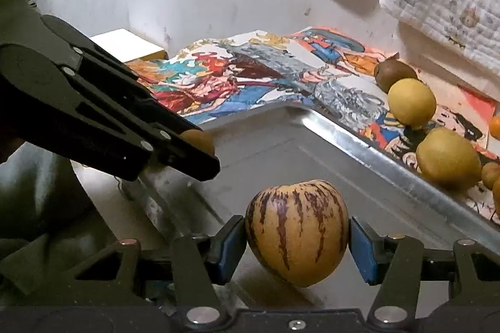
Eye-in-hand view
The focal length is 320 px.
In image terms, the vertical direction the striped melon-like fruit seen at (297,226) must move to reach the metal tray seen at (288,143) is up.
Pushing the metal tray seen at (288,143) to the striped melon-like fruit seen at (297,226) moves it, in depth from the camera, closer
